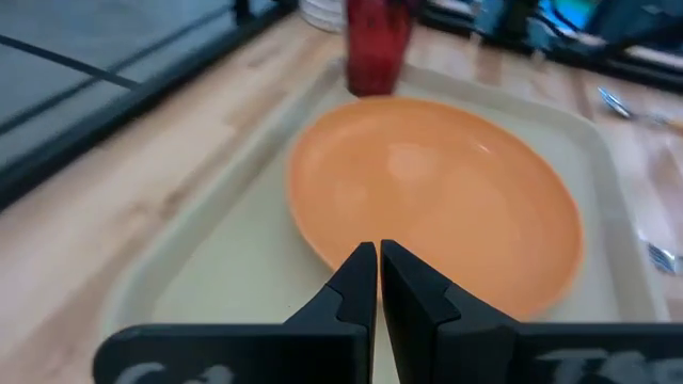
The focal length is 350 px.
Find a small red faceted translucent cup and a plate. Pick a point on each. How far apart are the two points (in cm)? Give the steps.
Small red faceted translucent cup: pixel (380, 17), depth ≈ 35.4 cm
Plate: pixel (411, 174), depth ≈ 32.4 cm
Difference in the image plane ≈ 16.6 cm
Depth difference = 35.4 − 32.4 = 3.0 cm
Distance = √(difference in the image plane² + depth difference²) = √(16.6² + 3.0²) = 16.9 cm
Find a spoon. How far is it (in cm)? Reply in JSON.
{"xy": [615, 105], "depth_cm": 50.1}
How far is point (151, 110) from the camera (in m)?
0.351
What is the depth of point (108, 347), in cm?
3.5
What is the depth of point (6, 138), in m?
1.531
